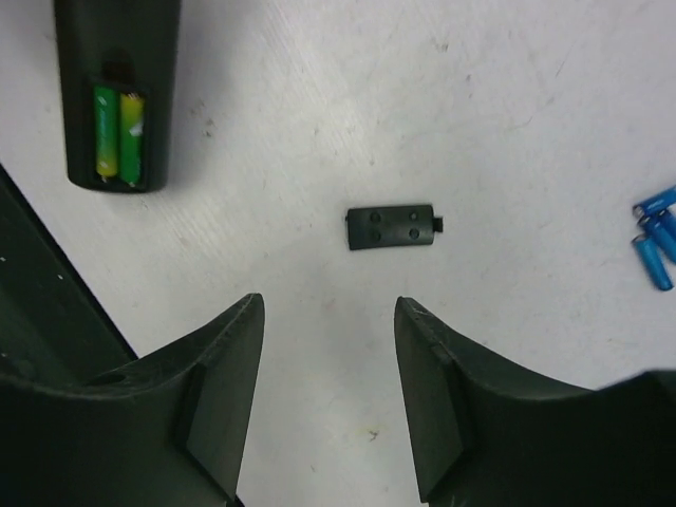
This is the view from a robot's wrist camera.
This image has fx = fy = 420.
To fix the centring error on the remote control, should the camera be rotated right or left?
left
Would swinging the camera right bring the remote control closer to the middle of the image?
no
